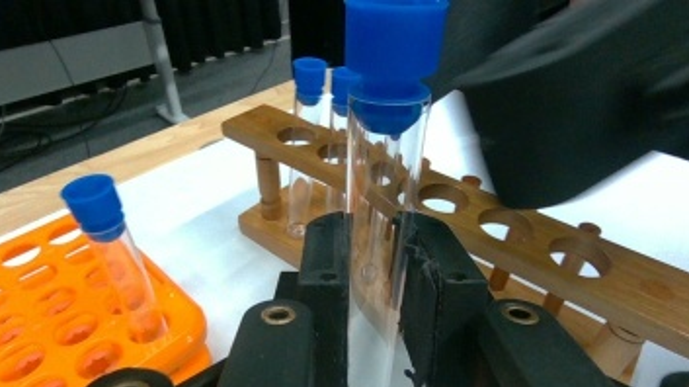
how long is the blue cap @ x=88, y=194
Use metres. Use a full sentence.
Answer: The longest side of the blue cap @ x=88, y=194 is approximately 0.022 metres.
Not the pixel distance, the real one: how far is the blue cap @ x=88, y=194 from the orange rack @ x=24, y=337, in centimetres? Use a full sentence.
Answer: As the crow flies, the blue cap @ x=88, y=194 to the orange rack @ x=24, y=337 is 8.8 centimetres.
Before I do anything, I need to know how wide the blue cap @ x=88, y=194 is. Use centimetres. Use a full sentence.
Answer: Edge to edge, the blue cap @ x=88, y=194 spans 1.5 centimetres.
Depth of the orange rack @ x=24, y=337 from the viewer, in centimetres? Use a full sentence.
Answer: Looking through the camera, the orange rack @ x=24, y=337 is about 17.9 centimetres away.
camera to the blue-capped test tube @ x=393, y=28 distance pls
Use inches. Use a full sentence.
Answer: The depth of the blue-capped test tube @ x=393, y=28 is 2.1 inches.
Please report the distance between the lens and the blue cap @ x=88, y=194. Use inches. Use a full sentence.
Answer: Looking through the camera, the blue cap @ x=88, y=194 is about 5.4 inches away.
